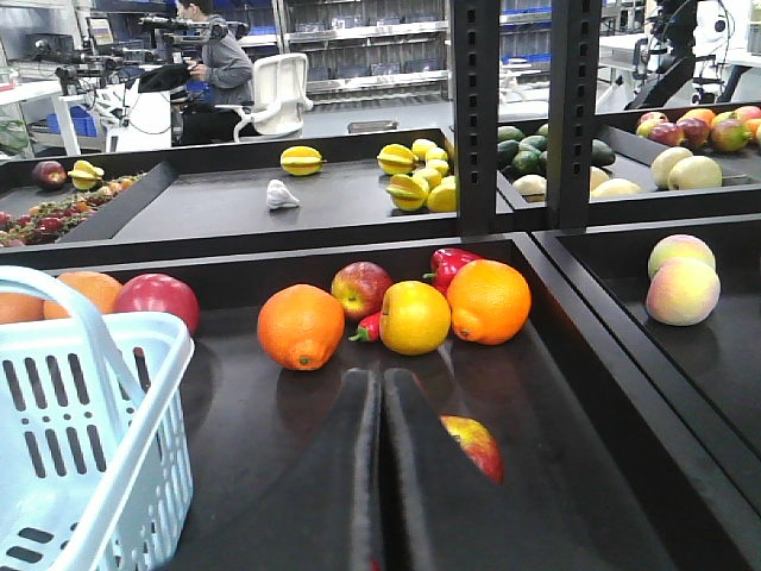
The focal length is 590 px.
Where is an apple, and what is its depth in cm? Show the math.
Pixel: (476, 444)
Endpoints: (455, 415), (503, 473)
Span in the image = √((503 - 455)² + (473 - 415)²) = 75 px
Real span ≈ 5.3 cm
Distance = focal length · real span / span in the image = 590 · 5.3 / 75 = 41.7 cm
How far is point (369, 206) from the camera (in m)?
1.23
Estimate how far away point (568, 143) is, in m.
0.81
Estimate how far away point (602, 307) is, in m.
0.62
